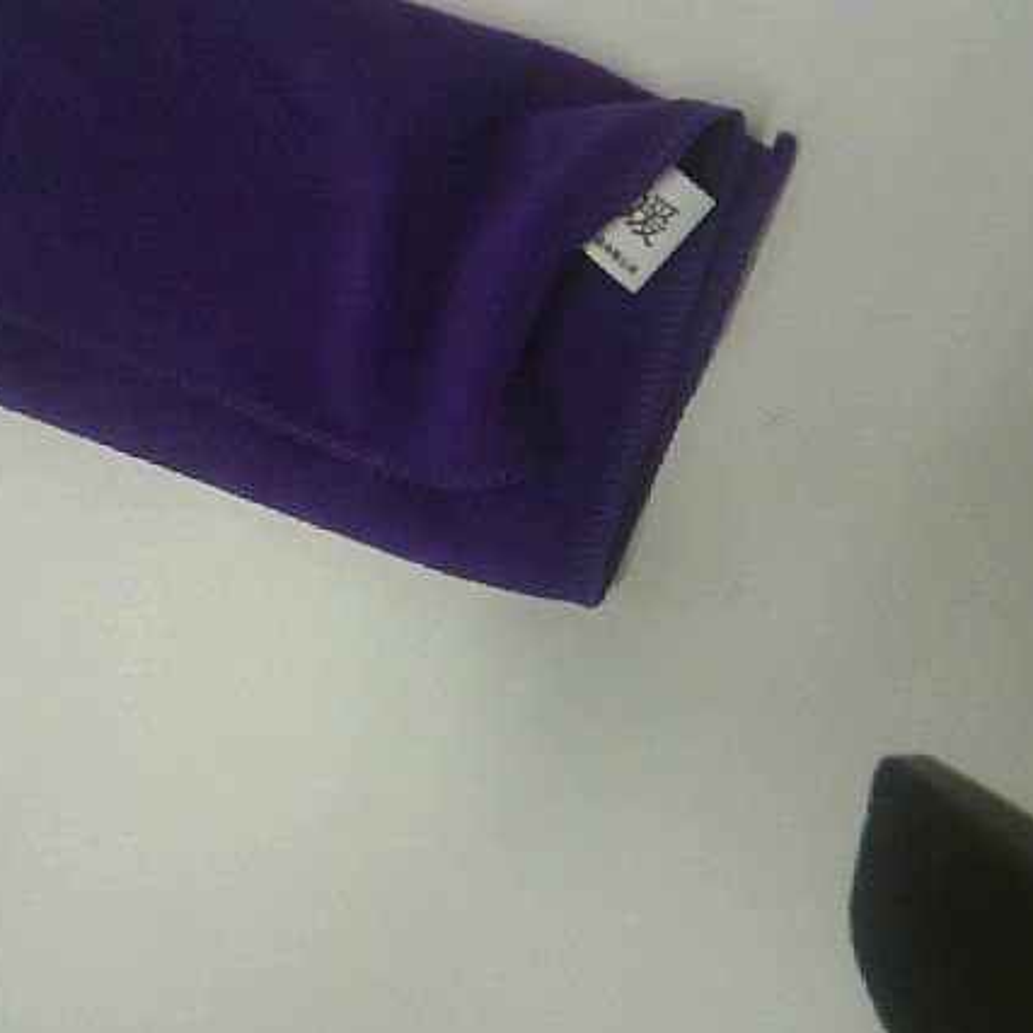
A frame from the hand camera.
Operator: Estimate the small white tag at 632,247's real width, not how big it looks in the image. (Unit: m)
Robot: 0.014 m
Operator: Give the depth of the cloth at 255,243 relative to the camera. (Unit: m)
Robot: 0.280 m
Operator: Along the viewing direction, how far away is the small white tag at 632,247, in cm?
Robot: 27.2 cm
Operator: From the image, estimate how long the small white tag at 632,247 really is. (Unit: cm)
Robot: 2.6 cm
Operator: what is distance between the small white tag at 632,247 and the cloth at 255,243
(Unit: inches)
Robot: 3.4 in
